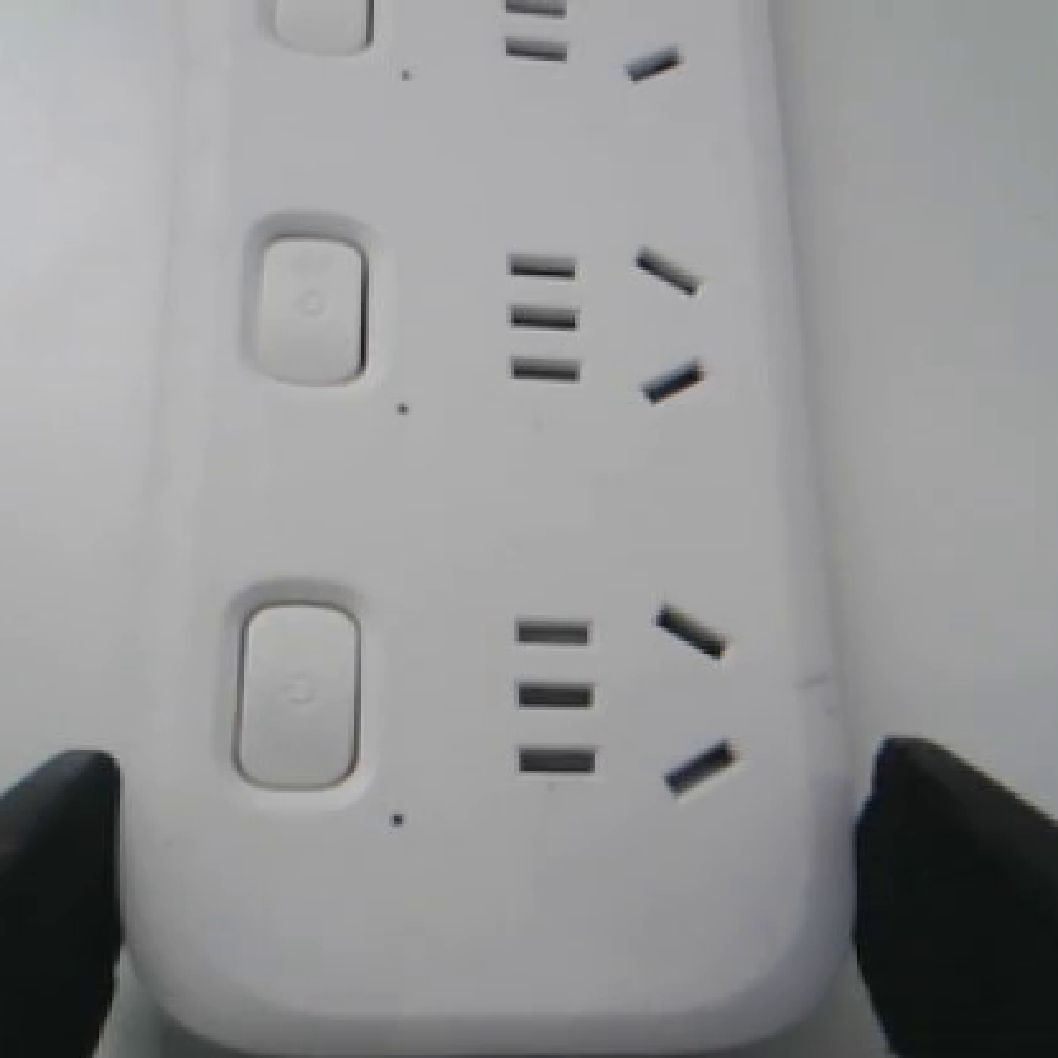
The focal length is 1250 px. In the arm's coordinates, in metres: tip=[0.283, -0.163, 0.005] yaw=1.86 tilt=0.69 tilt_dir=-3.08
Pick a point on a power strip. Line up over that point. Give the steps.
Power strip: pixel (489, 787)
Spot straight below the gripper: (498, 887)
Gap right in the picture ≈ -0.002 m
Gap up in the picture ≈ 0.009 m
Picture right, in the arm's axes = (cos(yaw), sin(yaw)) = (cos(1.86), sin(1.86)) = (-0.285, 0.958)
Picture up, in the arm's axes = (-sin(yaw), cos(yaw)) = (-0.958, -0.285)
Move = gap right × picture right + gap up × picture up = -0.002 × (-0.285, 0.958) + 0.009 × (-0.958, -0.285) = (-0.008, -0.004) m
Goal = tip + move = (0.283, -0.163) + (-0.008, -0.004) = (0.275, -0.167) m
Length of the move = √((-0.008)² + (-0.004)²) = 0.009 m
Lined up already (within 0.02 m)? 0.009 < 0.02, so yes
